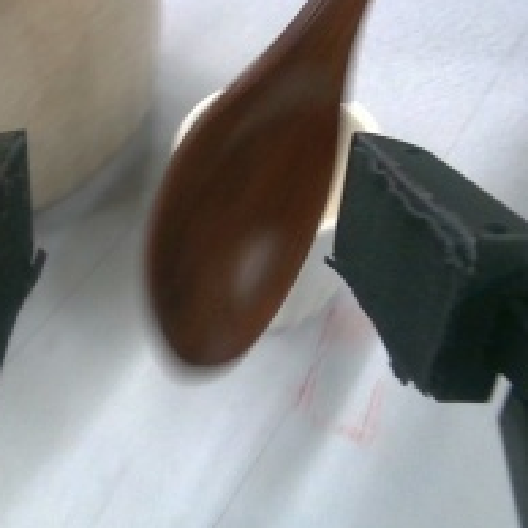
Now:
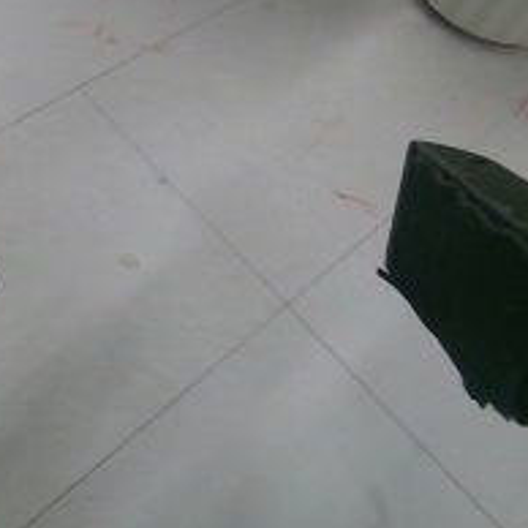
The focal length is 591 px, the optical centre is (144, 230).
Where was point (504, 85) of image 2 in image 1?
[283, 372]
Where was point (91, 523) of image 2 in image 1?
out of view
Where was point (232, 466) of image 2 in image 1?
out of view
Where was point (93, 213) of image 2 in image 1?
out of view
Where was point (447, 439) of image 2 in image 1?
out of view
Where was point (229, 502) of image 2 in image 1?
out of view
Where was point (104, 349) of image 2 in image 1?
out of view
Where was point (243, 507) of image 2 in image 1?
out of view
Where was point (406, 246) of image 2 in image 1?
on the gripper
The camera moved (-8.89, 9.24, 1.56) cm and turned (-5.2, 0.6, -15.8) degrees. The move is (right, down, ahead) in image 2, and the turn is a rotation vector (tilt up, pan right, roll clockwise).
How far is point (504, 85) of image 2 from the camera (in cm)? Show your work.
In image 1: (283, 372)
Lens distortion: small
With the camera's turn undone = (283, 372) rotated by (5.2, -0.6, 15.8) degrees = (238, 347)
Shift in x = 238 - 504 = -266 px
Pixels from centre = 238 - 144 = 94 px
Depth = (focal length * move right - pixels from centre * move ahead) / shift = (591 * (-8.89) - 94 * 1.56) / (-266) = (-5253.99 - 146.64) / (-266) = -5400.63 / (-266) = 20.3 cm
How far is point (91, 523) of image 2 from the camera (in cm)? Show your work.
In image 1: out of view, so can't triangulate
Estimated depth ≈ 12.4 cm
